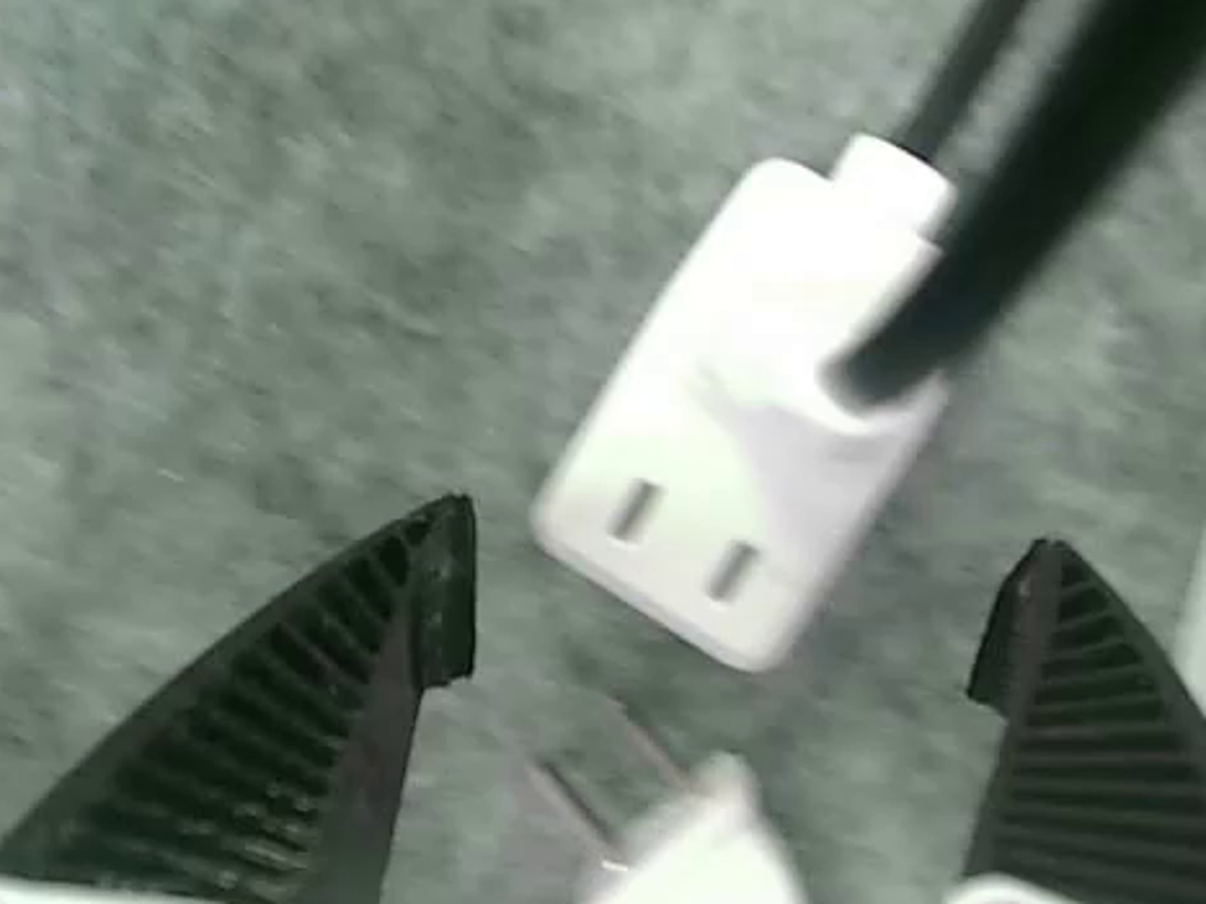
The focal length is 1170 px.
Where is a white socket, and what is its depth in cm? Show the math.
Location: (732, 455)
Edge pixels: (640, 608), (922, 163)
Size in the image = √((922 − 640)² + (608 − 163)²) = 527 px
Physical size ≈ 6.4 cm
Depth = focal length × physical size ÷ size in the image = 1170 × 6.4 ÷ 527 = 14.2 cm
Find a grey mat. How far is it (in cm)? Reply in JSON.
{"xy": [109, 200], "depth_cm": 15.2}
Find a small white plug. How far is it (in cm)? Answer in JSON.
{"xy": [698, 866], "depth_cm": 14.4}
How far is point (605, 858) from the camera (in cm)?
15.1
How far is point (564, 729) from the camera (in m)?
0.154
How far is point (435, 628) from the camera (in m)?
0.117
